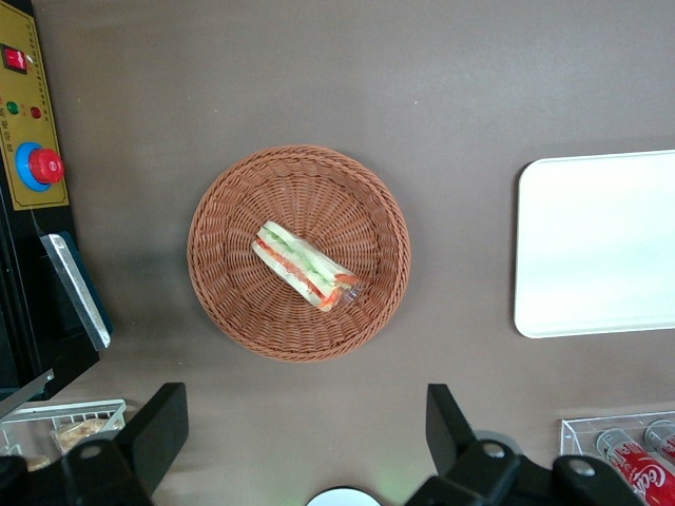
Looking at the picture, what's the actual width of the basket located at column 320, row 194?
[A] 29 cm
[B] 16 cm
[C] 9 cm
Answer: A
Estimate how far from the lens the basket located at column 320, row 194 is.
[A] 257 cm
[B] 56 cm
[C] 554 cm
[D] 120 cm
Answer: B
